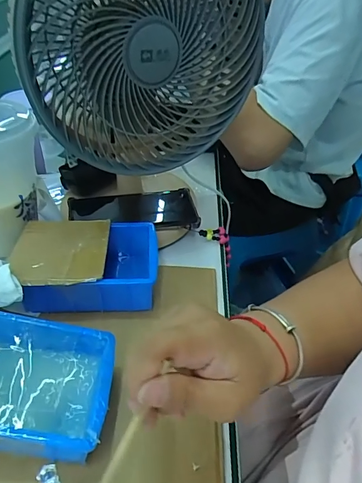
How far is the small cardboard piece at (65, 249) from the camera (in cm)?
40.0
